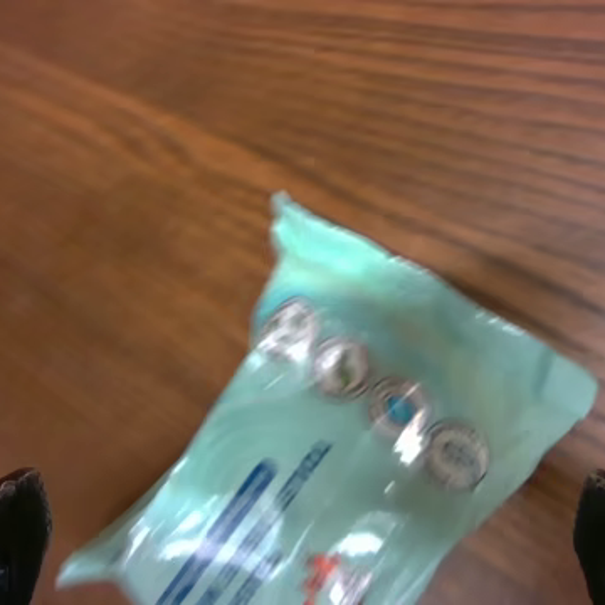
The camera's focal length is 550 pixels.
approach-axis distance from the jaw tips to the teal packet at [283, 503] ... 3 cm.
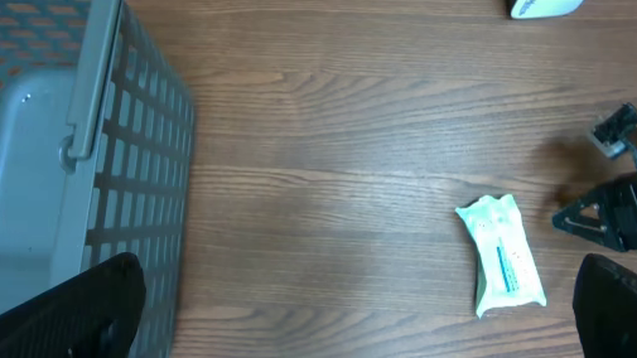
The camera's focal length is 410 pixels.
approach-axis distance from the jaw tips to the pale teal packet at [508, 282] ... 27 cm.
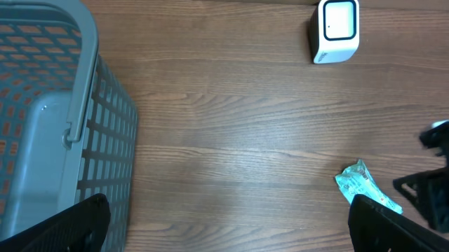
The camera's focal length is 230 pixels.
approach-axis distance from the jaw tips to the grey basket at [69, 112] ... 13 cm.
